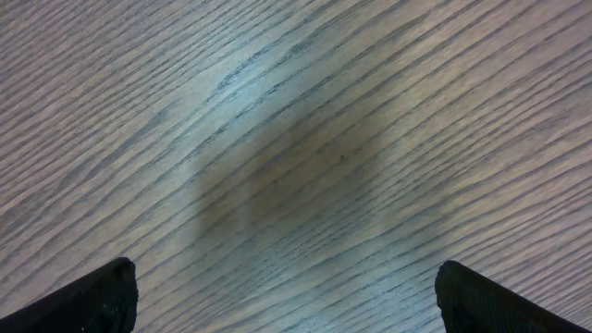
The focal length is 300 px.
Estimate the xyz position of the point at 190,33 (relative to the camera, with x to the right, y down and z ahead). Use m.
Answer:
(-0.054, -0.069, 0.156)

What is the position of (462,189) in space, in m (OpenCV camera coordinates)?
(0.097, 0.014, 0.171)

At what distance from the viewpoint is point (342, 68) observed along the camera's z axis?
0.160 m

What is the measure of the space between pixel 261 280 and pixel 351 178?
0.265 feet

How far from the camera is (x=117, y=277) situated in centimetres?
8.3

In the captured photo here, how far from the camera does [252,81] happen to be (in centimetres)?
16.0

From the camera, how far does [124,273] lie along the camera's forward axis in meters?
0.087

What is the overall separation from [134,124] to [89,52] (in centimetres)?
4.3

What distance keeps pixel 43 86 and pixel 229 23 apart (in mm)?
106

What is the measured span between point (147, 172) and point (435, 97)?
164 millimetres

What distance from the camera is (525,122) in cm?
16.6

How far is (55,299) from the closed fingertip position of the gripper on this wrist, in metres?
0.060

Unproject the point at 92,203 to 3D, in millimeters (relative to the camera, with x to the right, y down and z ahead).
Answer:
(-115, 22, 170)

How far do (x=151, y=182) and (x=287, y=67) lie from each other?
9.9 centimetres

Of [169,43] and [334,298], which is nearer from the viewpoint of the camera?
[169,43]

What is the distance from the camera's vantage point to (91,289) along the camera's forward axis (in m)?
0.073

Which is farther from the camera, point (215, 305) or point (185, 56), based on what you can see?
point (215, 305)

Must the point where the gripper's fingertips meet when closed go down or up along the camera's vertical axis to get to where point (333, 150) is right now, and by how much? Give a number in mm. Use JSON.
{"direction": "up", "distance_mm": 43}

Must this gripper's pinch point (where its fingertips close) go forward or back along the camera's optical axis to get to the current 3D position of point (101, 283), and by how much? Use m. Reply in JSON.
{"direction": "back", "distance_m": 0.018}

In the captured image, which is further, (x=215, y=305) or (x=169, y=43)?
(x=215, y=305)

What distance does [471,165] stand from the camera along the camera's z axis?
169 millimetres

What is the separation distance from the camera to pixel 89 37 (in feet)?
0.511

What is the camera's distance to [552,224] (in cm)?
17.6

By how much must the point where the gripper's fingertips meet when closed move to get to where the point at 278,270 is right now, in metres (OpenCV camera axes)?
(-0.008, 0.028, 0.084)
